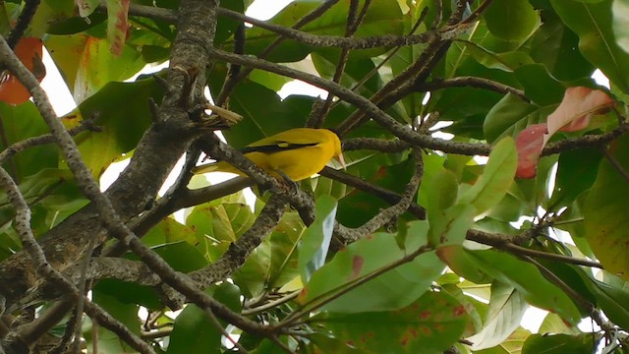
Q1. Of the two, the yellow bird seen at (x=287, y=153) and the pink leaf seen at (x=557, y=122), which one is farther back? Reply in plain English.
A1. Between the yellow bird seen at (x=287, y=153) and the pink leaf seen at (x=557, y=122), the one lying at greater depth is the yellow bird.

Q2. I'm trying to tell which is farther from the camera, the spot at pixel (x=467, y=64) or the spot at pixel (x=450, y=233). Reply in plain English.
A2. In this photo, of the spot at pixel (x=467, y=64) and the spot at pixel (x=450, y=233), the more distant one is the spot at pixel (x=467, y=64).

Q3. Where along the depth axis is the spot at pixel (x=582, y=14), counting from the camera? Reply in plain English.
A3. The distance from the camera to the spot at pixel (x=582, y=14) is 1.66 m.

